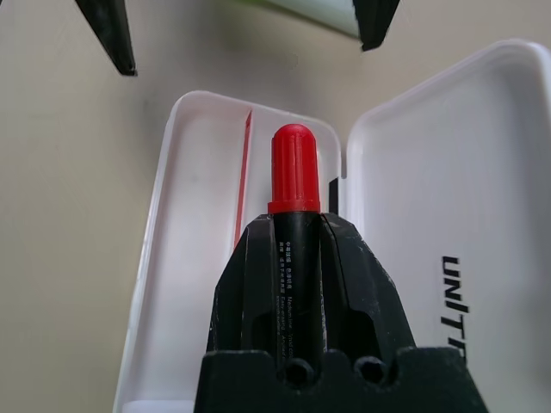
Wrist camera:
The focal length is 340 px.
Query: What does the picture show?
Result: It shows a wrist-camera view of a black gripper grasping a red-capped marker, with an open white case below.
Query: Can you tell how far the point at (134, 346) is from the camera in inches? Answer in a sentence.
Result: Along the camera's viewing axis, the point at (134, 346) is 5 inches out.
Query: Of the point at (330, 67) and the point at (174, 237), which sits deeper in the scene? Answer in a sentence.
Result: When the point at (330, 67) and the point at (174, 237) are compared by camera distance, the farther is the point at (330, 67).
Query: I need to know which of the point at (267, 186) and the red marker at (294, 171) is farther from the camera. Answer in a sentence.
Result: In terms of distance to the camera, between the point at (267, 186) and the red marker at (294, 171) the larger belongs to the point at (267, 186).
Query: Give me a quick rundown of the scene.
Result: A black gripper is holding a dark marker with a red cap over an open white plastic case. The case sits on a plain beige-grey surface and has dark lettering on its right half. Two dark pointed shapes and a pale greenish object are partly visible at the top edge.
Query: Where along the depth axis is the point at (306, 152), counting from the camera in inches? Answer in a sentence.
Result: The distance from the camera to the point at (306, 152) is 5 inches.
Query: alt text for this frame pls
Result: A black gripper holds a red-capped marker above an open white case.
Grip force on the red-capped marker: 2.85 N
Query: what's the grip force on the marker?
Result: The grip force on the marker is 2.85 N.
